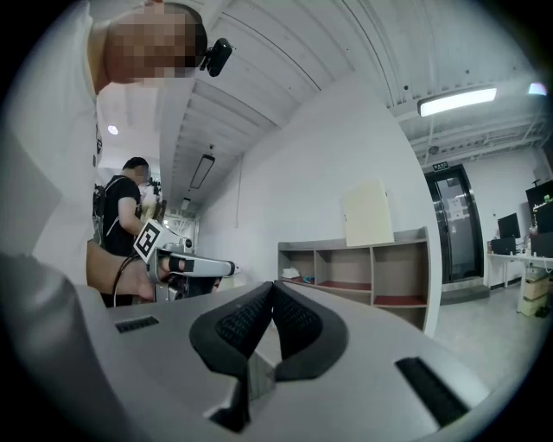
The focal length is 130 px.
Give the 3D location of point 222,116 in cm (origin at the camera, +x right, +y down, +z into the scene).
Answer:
(-72.8, -137.6, 142.0)

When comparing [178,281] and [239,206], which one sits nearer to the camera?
[178,281]

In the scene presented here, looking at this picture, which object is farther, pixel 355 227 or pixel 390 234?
pixel 355 227

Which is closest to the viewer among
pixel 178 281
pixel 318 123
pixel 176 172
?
pixel 178 281

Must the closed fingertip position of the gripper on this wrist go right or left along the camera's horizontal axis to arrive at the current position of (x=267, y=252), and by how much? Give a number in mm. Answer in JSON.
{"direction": "left", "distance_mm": 82}

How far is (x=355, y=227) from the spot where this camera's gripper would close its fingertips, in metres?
0.67

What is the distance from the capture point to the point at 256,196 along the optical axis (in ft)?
5.15

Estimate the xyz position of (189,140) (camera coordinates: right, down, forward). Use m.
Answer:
(-1.423, -1.276, 1.718)

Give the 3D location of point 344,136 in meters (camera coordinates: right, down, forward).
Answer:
(0.506, -0.608, 0.819)

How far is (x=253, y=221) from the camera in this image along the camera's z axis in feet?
4.96

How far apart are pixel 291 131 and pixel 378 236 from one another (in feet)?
4.36

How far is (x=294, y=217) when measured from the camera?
3.505 feet

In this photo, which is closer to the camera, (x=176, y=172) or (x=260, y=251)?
(x=260, y=251)

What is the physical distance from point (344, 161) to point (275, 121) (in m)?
1.05

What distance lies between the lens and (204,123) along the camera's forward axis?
4.873 feet

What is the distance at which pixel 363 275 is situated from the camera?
0.61m

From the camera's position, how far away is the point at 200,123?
1.47 m

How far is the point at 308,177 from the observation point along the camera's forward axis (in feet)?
3.35

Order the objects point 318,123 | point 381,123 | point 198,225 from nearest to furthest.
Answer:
point 381,123 < point 318,123 < point 198,225

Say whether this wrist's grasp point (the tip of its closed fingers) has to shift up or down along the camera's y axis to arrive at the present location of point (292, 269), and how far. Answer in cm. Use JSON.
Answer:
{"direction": "down", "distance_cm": 32.6}

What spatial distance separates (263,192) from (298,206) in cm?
56.8

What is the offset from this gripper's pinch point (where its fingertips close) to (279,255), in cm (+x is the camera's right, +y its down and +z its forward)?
(2.9, 22.4, 84.6)

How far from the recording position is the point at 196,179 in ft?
7.34

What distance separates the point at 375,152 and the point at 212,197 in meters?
3.54

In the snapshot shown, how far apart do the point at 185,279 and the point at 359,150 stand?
1.06 m

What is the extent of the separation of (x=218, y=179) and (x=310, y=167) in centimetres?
250.7

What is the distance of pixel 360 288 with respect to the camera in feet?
1.76
